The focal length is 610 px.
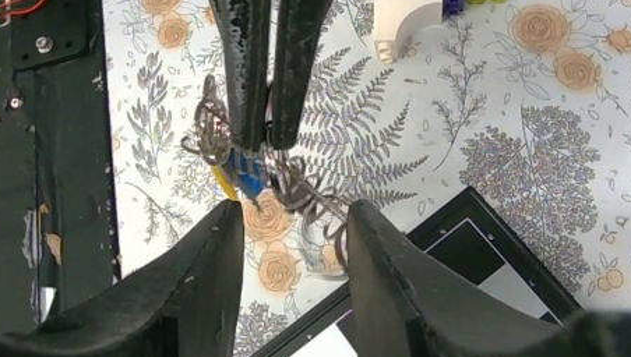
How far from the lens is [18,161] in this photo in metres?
0.47

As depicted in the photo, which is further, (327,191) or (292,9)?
(327,191)

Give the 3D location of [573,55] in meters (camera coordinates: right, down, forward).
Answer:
(0.181, -0.087, 0.424)

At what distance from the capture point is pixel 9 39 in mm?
511

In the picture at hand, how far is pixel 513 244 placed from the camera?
378mm

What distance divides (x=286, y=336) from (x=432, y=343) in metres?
0.34

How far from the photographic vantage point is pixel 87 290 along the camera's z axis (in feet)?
1.44

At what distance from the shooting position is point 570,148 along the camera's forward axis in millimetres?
408

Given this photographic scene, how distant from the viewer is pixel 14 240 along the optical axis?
45.7 centimetres

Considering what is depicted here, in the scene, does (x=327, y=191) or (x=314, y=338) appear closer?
(x=314, y=338)

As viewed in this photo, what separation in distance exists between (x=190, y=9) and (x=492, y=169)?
0.890ft

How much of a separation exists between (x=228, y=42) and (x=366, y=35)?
1.101 ft

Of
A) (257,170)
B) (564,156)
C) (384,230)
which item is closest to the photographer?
(384,230)

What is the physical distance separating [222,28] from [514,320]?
0.09 meters

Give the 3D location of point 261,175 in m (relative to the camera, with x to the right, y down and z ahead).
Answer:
(-0.014, -0.001, 0.155)

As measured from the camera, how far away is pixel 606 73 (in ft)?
1.37

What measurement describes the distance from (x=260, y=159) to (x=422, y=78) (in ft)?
1.01

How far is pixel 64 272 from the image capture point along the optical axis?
0.45 meters

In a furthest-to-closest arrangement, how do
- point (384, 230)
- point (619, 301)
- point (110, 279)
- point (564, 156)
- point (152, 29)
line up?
point (152, 29)
point (110, 279)
point (564, 156)
point (619, 301)
point (384, 230)

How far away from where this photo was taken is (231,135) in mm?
150

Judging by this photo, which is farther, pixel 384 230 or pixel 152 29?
pixel 152 29

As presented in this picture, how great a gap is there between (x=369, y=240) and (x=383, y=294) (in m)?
0.02

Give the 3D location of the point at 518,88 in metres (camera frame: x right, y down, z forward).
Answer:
(0.142, -0.064, 0.424)
